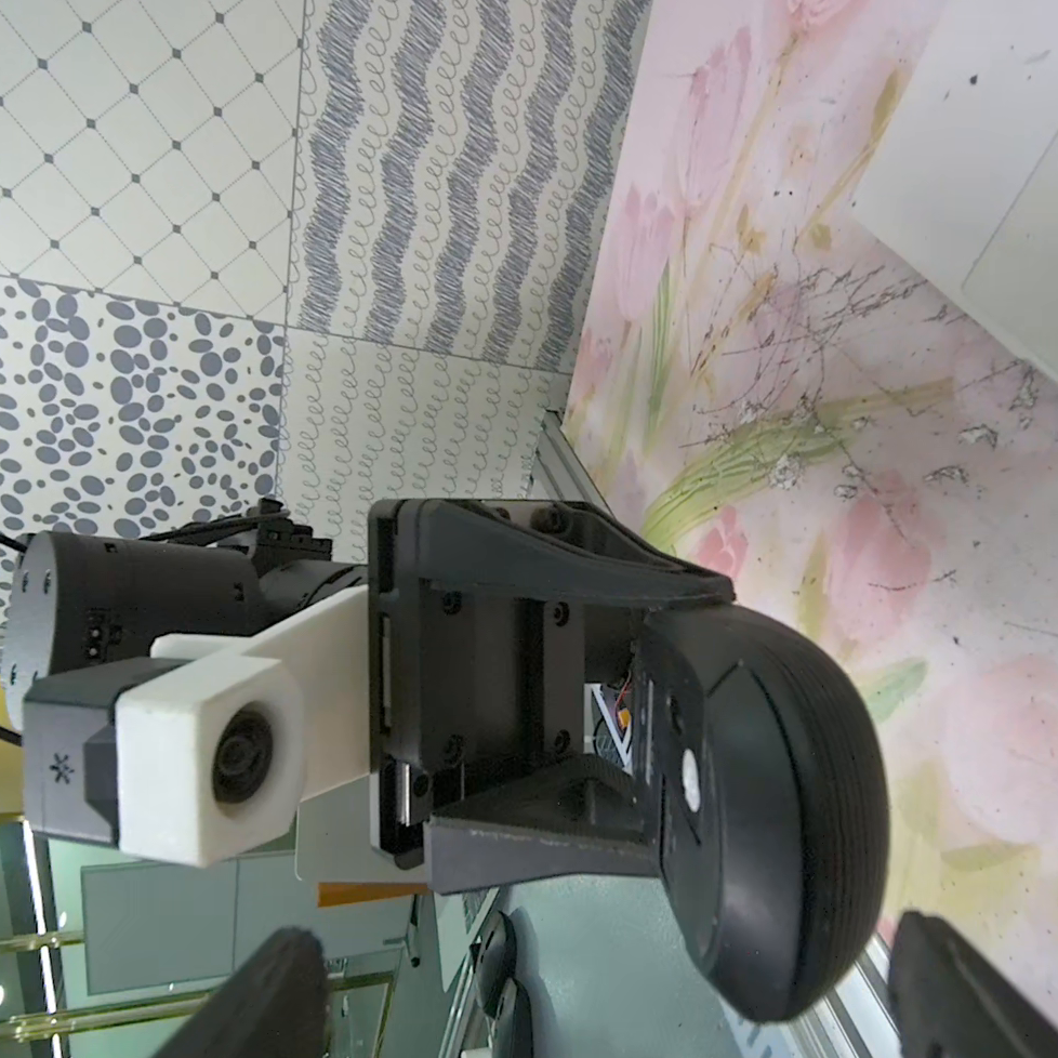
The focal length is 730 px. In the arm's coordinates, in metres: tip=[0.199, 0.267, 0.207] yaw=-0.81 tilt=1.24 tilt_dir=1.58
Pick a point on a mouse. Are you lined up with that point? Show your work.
Mouse: pixel (784, 787)
Spot straight below the gripper: (772, 938)
Gap right in the image ≈ 0.006 m
Gap up in the image ≈ 0.021 m
Image right, in the arm's axes = (cos(yaw), sin(yaw)) = (cos(-0.81), sin(-0.81)) = (0.689, -0.724)
Image up, in the arm's axes = (-sin(yaw), cos(yaw)) = (0.724, 0.689)
Move = gap right × image right + gap up × image up = 0.006 × (0.689, -0.724) + 0.021 × (0.724, 0.689) = (0.019, 0.010) m
Target = tip + move = (0.199, 0.267) + (0.019, 0.010) = (0.218, 0.277) m
Distance to move = √(0.019² + 0.010²) = 0.021 m
Lined up (within 0.02 m)? 0.021 ≥ 0.02, so no
